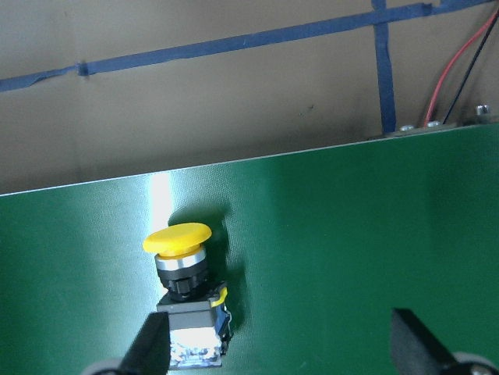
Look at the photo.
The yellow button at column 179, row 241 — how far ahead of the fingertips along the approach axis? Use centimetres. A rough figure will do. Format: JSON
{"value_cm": 5}
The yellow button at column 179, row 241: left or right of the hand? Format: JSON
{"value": "left"}
